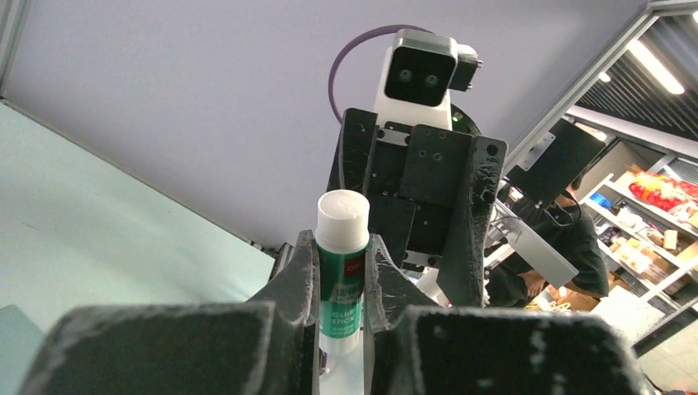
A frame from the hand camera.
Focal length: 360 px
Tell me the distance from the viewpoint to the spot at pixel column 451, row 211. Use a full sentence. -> Relative to the camera, the spot at pixel column 451, row 211 sits at a depth of 235 millimeters.
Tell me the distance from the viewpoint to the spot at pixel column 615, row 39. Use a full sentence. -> Relative to the camera, the spot at pixel column 615, row 39 sits at a depth of 732 millimeters.
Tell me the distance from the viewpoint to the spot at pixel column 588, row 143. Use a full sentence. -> Relative to the camera, the spot at pixel column 588, row 143 sits at a depth of 853 millimeters.
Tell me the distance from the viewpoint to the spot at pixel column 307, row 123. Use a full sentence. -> Relative to the camera, the spot at pixel column 307, row 123 sits at a depth of 813 millimeters.
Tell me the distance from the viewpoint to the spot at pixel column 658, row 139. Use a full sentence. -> Relative to the camera, the spot at pixel column 658, row 139 sits at a depth of 3849 millimeters.
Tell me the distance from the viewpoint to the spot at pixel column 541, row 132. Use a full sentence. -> Relative to the camera, the spot at pixel column 541, row 132 sits at a depth of 797 millimeters.
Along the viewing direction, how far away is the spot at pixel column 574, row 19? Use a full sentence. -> The camera sees the spot at pixel column 574, row 19 at a depth of 723 millimeters.
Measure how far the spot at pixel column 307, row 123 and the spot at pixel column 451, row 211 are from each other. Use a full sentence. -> In the real scene, the spot at pixel column 307, row 123 and the spot at pixel column 451, row 211 are separated by 628 millimeters, point to point.
